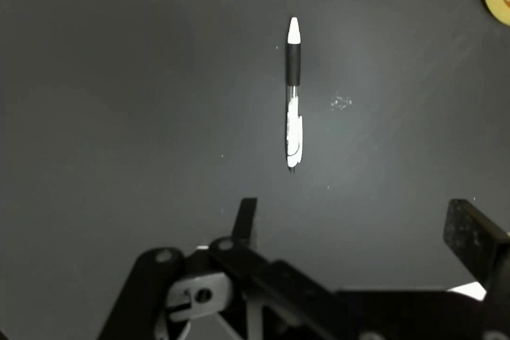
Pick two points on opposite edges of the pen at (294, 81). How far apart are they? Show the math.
Real span ≈ 14.1 cm
Edges: (294, 17), (294, 171)
Span in the image = 171 − 17 = 154 px
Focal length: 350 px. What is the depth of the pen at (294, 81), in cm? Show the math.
Depth = focal length × real span ÷ span in the image = 350 × 14.1 ÷ 154 = 32.0 cm
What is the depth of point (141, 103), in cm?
30.4
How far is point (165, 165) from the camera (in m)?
0.331
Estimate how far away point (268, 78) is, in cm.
30.7
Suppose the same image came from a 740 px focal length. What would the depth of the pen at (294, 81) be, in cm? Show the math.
Depth = focal length × real span ÷ span in the image = 740 × 14.1 ÷ 154 = 67.8 cm
